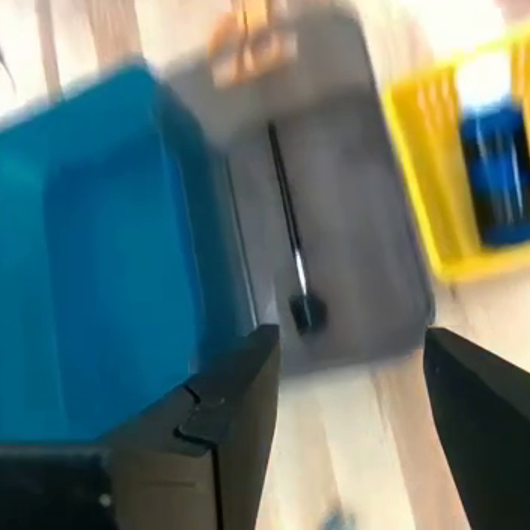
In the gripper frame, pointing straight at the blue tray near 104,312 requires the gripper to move down.
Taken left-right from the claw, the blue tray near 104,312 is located 17.5 cm to the left.
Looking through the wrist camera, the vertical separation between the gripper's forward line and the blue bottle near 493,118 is 3.7 cm up.
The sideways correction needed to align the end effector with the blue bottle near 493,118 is 8.4 cm to the right.
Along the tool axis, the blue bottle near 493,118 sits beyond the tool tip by 16.2 cm.
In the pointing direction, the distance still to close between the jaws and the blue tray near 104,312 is 25.9 cm.
